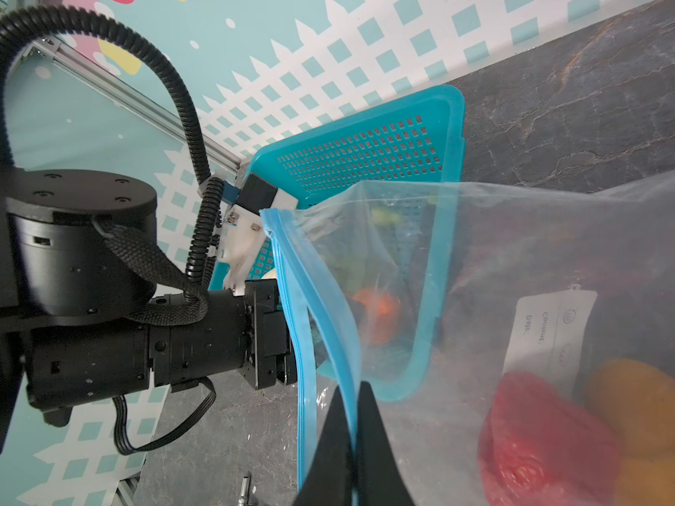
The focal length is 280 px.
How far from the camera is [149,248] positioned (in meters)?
0.150

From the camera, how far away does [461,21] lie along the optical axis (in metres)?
0.354

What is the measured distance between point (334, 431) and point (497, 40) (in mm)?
481

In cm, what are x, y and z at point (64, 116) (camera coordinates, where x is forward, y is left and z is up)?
(57.9, 53.1, 25.2)

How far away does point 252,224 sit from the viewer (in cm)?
23.0

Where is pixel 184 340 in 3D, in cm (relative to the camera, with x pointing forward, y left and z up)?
(19.1, 9.7, -5.2)

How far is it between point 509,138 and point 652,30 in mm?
145

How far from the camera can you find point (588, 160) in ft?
0.823

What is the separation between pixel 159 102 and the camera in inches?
25.97

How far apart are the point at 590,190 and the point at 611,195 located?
0.017 m

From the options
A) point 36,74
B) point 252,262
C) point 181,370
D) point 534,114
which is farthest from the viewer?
point 36,74

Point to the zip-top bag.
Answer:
(525, 245)

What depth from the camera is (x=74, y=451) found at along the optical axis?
0.589 meters

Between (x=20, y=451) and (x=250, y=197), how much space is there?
2.216 feet

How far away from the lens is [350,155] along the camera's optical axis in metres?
0.367

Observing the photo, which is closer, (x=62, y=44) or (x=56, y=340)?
(x=56, y=340)

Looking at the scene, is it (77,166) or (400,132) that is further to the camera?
(77,166)

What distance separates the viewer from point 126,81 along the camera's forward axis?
62.1 centimetres
